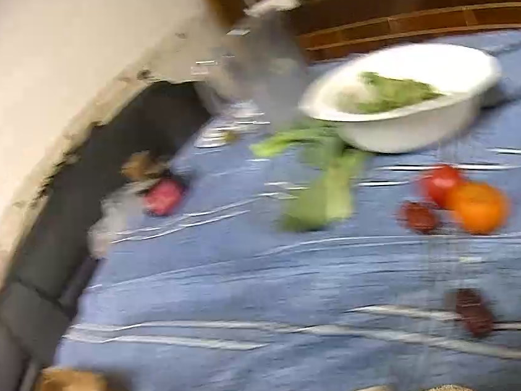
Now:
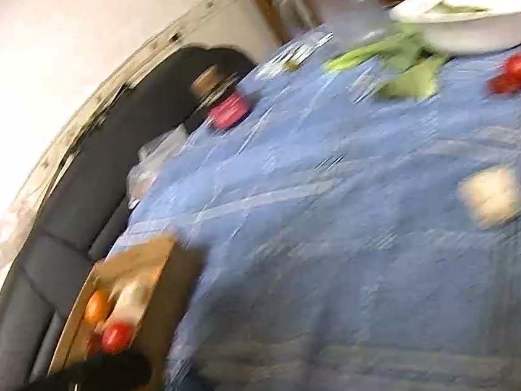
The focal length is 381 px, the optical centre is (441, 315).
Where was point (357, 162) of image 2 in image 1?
[256, 319]
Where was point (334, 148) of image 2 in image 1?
[239, 290]
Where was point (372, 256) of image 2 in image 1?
out of view
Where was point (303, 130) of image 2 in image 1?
[219, 249]
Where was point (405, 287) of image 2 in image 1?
out of view
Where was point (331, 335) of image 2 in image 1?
out of view
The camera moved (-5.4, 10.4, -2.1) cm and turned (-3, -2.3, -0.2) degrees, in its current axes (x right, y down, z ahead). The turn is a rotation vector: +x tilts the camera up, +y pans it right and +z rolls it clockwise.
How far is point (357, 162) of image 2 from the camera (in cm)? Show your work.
Match in image 1: (256, 319)
Lens distortion: too large to triangulate
Estimated depth ≈ 26.3 cm
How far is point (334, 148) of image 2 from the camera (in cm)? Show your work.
Match in image 1: (239, 290)
Lens distortion: too large to triangulate
Estimated depth ≈ 28.1 cm
